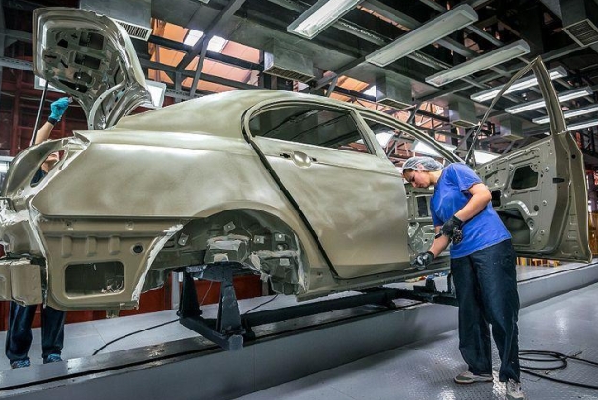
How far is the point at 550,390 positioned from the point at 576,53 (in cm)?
721

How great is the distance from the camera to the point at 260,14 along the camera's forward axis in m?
4.21

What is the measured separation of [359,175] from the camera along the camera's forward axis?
88.0 inches

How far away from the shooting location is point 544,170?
9.61ft

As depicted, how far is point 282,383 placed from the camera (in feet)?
7.29

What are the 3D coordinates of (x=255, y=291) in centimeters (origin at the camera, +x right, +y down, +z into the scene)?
(-76, 157, 577)

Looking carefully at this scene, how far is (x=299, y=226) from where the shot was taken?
188cm

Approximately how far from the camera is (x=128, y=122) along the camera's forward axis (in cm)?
164

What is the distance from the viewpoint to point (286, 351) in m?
2.24

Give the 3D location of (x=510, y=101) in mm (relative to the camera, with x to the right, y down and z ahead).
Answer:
(4991, -2335, 8234)

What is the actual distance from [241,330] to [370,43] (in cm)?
462

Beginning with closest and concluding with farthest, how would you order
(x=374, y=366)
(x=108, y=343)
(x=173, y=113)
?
1. (x=173, y=113)
2. (x=374, y=366)
3. (x=108, y=343)

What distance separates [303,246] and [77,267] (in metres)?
1.09

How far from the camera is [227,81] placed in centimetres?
528

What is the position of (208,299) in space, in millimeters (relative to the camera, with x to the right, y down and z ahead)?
(-1455, 1589, 5354)

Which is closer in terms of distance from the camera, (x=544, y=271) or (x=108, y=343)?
(x=108, y=343)

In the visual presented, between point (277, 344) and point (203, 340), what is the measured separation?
47cm

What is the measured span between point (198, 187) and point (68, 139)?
59 cm

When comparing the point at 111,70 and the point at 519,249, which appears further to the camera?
the point at 519,249

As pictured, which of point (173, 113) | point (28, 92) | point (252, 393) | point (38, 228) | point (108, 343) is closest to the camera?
point (38, 228)

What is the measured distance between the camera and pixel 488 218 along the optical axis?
2.20 m

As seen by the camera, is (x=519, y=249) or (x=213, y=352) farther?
(x=519, y=249)

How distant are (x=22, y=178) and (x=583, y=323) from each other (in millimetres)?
4994
